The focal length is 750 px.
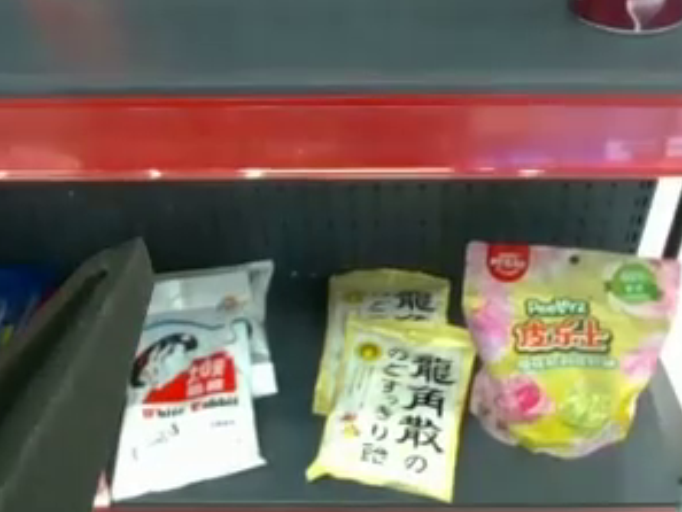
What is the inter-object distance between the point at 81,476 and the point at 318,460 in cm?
59.1

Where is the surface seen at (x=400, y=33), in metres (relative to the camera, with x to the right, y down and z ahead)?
(0.032, -0.116, 0.399)

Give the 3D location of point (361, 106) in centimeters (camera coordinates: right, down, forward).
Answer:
(1.0, -7.0, 35.9)

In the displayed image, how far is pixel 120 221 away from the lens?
834mm

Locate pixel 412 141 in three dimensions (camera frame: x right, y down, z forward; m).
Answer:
(0.035, -0.055, 0.366)

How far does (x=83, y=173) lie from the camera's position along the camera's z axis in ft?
1.247

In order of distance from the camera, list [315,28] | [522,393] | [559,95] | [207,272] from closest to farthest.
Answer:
[559,95] < [315,28] < [522,393] < [207,272]

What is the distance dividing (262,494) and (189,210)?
1.034 feet

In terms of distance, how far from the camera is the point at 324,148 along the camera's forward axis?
1.207ft

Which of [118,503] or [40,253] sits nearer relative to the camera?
[118,503]

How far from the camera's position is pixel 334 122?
0.363 m

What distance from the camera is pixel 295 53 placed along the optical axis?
384 mm

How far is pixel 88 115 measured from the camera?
36.8 cm

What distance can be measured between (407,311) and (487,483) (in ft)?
0.686

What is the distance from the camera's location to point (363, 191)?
795 mm

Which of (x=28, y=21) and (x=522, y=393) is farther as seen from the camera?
(x=522, y=393)

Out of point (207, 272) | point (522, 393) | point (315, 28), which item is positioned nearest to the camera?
point (315, 28)

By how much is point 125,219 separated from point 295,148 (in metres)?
0.508

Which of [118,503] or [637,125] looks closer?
[637,125]

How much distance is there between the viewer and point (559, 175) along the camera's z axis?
1.213 ft

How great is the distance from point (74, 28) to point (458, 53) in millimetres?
206

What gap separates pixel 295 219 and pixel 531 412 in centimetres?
32.5

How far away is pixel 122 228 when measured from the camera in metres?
0.839
